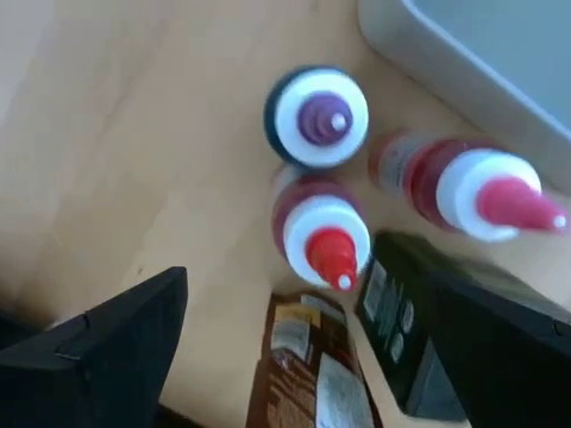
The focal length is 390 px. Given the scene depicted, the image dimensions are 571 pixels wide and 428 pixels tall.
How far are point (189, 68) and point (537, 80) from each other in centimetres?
18.5

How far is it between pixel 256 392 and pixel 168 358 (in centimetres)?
8.7

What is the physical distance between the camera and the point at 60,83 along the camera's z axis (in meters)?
0.20

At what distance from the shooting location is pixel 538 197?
0.11 meters

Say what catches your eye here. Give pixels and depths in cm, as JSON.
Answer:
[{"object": "purple-capped bottle", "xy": [319, 114], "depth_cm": 11.1}, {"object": "brown carton", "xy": [301, 369], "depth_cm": 17.8}, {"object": "leaning red-tipped bottle", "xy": [465, 192], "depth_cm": 12.6}, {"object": "red-capped bottle", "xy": [321, 243], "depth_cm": 11.9}]

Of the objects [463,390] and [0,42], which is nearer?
[463,390]

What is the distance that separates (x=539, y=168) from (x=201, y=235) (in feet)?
0.62

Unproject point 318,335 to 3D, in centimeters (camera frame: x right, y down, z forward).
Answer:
(1.7, 6.3, 20.1)

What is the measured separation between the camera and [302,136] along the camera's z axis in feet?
0.38

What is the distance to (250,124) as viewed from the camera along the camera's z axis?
0.683ft

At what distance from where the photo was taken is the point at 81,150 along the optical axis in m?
0.20

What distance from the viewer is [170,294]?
0.09 meters

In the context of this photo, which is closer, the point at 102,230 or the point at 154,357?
the point at 154,357

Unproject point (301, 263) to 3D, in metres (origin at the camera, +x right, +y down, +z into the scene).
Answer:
(0.005, 0.016, 0.127)

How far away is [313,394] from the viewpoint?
0.562 feet

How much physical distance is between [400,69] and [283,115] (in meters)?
0.12

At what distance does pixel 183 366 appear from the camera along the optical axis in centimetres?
24.4

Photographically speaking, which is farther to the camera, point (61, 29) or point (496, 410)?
point (61, 29)
